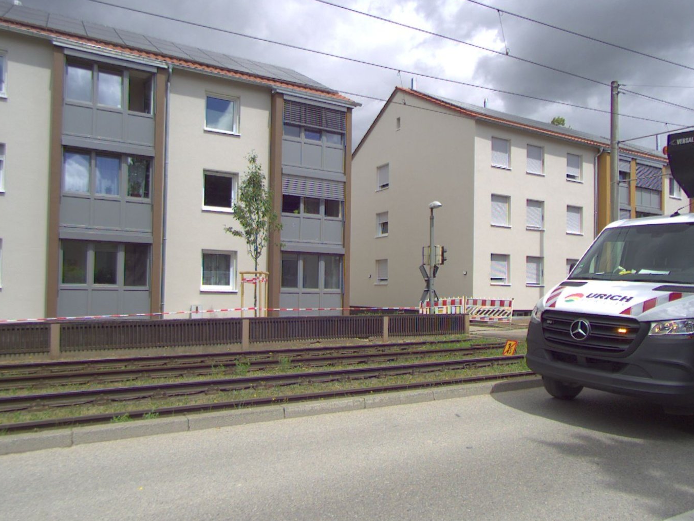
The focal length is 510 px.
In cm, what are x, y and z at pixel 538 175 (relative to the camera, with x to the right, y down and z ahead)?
(941, -403, 2569)

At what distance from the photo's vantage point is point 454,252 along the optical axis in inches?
947

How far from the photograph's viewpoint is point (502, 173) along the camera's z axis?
24.4 metres

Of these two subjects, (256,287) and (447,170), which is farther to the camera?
(447,170)

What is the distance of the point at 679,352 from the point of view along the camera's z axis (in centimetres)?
490

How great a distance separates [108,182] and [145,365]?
8912mm

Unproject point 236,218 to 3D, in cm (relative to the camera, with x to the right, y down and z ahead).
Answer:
(-389, -139, 1748)

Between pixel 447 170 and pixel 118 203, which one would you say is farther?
pixel 447 170

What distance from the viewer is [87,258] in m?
14.7

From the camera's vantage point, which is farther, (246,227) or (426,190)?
(426,190)

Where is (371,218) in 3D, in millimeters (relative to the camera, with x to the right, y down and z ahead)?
(1400, -2371, 30286)

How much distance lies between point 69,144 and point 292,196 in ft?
30.9

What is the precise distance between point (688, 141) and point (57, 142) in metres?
15.0

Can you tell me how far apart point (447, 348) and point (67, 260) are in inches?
480

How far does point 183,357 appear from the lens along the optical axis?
33.6 feet

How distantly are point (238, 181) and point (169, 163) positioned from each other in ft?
10.2

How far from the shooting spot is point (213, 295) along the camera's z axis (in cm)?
1699

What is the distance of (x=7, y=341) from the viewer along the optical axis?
9271 millimetres

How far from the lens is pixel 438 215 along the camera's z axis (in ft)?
82.2

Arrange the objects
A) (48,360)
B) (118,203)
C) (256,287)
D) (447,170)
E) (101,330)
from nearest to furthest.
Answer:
(48,360), (101,330), (118,203), (256,287), (447,170)

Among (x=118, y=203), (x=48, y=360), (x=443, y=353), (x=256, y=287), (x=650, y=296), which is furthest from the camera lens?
(x=256, y=287)

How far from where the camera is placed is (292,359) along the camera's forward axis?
970cm

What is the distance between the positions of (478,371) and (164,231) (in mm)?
11367
